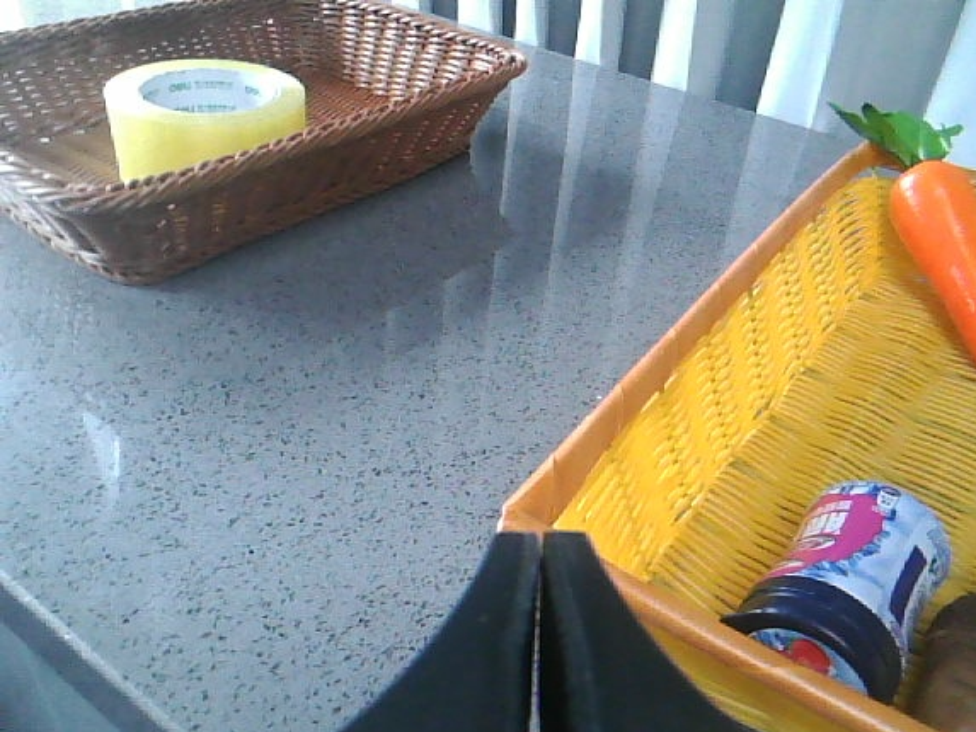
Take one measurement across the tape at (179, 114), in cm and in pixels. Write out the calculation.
Actual size ≈ 11.4 cm
Edges: (110, 128), (299, 84)
Size in pixels = sqrt((299 - 110)^2 + (128 - 84)^2) = 194 px
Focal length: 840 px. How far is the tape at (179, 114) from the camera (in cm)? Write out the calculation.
Distance = focal length * actual size / size in pixels = 840 * 11.4 / 194 = 49.4 cm
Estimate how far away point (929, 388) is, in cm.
41.7
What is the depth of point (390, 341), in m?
0.426
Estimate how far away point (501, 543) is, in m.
0.108
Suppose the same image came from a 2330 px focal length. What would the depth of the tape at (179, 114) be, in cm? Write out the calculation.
Distance = focal length * actual size / size in pixels = 2330 * 11.4 / 194 = 136.9 cm
